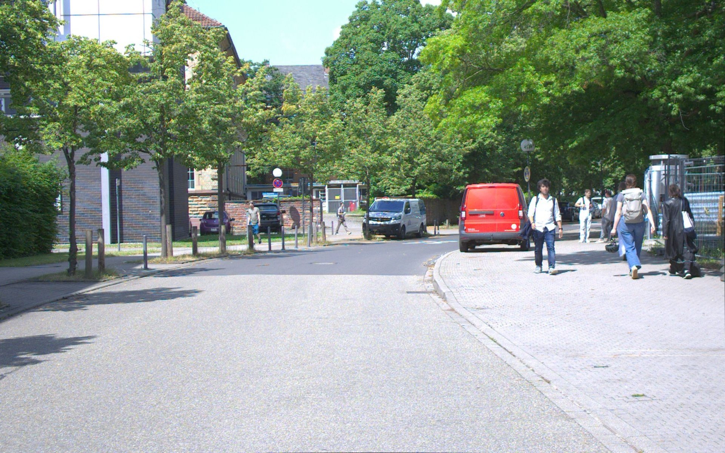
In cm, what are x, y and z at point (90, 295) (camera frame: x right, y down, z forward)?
(-477, 129, 2287)

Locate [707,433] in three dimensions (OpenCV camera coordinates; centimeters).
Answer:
(224, 136, 834)

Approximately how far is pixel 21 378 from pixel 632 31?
2903 cm

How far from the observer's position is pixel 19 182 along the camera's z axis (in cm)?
3581

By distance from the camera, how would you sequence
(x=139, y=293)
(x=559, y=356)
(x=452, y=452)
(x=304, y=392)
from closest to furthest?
(x=452, y=452) < (x=304, y=392) < (x=559, y=356) < (x=139, y=293)

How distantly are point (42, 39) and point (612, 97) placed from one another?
3276 cm

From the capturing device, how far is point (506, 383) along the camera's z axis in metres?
10.8

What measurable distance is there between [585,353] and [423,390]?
2.87 metres

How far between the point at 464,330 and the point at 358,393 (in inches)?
201

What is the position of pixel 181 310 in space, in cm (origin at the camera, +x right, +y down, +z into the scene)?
(-256, 126, 1855)

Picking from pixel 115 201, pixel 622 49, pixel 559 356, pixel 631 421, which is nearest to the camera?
pixel 631 421

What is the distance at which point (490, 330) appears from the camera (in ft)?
49.9

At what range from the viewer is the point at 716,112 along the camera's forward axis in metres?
43.8

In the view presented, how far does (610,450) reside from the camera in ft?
26.3

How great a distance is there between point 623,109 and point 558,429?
1498 inches

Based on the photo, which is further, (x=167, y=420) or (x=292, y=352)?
(x=292, y=352)

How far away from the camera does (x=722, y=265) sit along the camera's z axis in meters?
23.1

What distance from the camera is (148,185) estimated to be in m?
53.5

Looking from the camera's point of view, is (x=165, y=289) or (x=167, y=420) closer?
(x=167, y=420)

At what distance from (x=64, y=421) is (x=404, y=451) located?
8.36 feet

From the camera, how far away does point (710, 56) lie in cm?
4101

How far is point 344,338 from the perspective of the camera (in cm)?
1436
